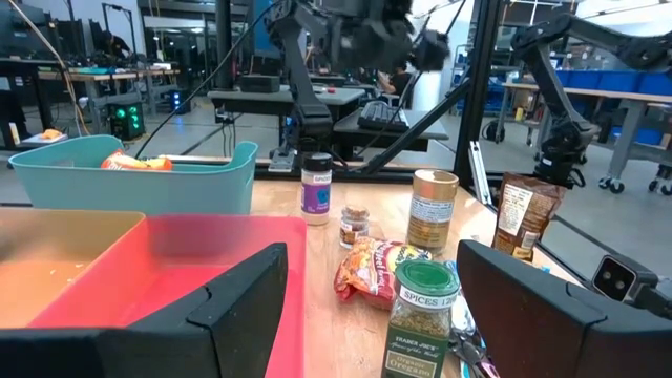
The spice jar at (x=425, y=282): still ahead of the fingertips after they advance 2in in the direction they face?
yep
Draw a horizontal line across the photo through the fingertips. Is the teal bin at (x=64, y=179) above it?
yep
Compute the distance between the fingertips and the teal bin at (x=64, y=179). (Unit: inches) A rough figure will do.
16in
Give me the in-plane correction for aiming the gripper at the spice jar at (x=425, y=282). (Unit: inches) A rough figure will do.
right: 2in, down: 3in
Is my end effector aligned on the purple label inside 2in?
nope
